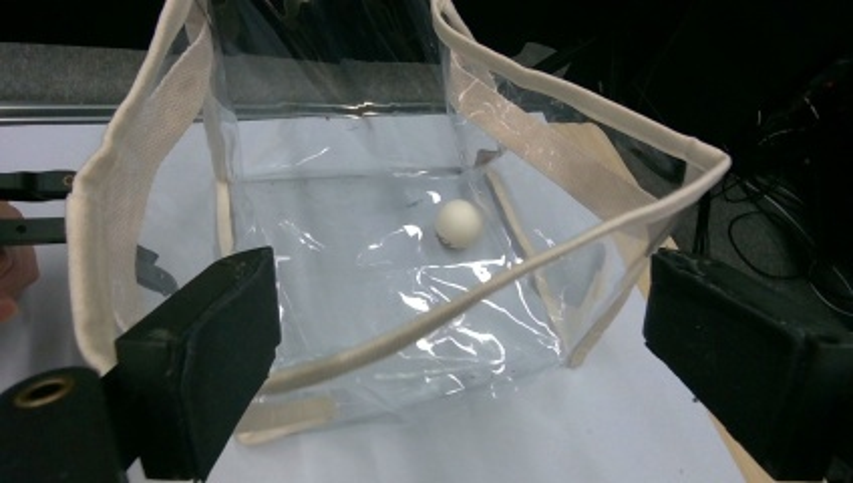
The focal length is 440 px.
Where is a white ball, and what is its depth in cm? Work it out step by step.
Pixel: (457, 220)
Edge pixels: (438, 214), (479, 235)
Span in pixels = √((479 − 438)² + (235 − 214)²) = 46 px
True span ≈ 3.9 cm
Distance = focal length × true span / span in pixels = 440 × 3.9 / 46 = 37.3 cm
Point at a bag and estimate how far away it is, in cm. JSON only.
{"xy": [345, 135], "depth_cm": 41.2}
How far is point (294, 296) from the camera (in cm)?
32.1
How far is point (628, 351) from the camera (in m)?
0.359
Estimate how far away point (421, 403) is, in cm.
30.1
